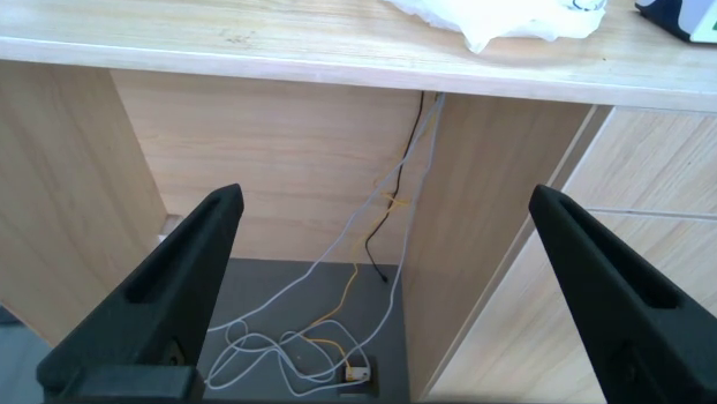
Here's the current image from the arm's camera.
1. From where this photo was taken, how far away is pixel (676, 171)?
Its depth is about 380 millimeters.
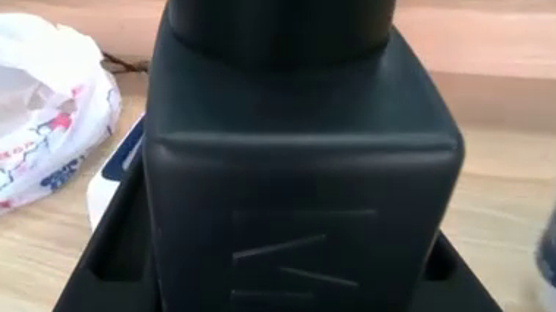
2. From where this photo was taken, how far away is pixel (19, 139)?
Its depth is about 510 millimeters.
